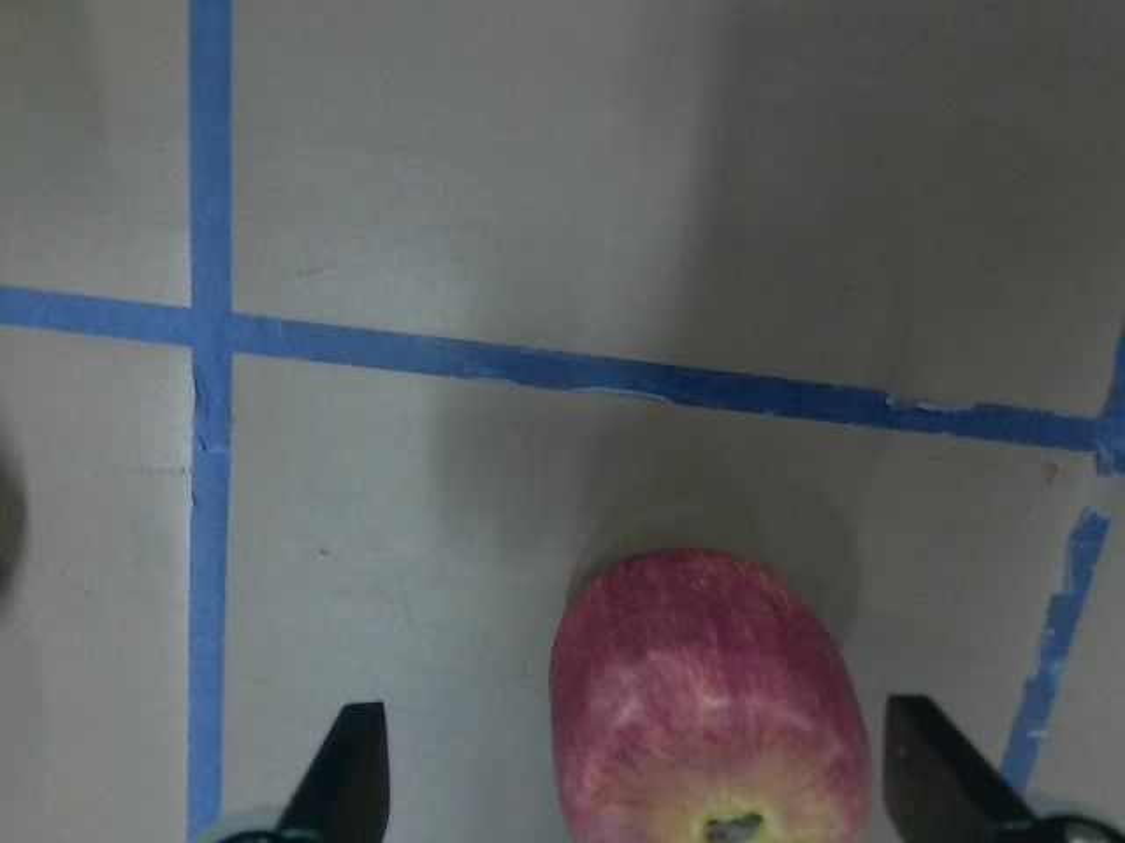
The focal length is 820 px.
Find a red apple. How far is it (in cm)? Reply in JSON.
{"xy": [709, 724], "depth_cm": 16.8}
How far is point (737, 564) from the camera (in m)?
0.211
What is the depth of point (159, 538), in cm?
22.2
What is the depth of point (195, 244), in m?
0.202
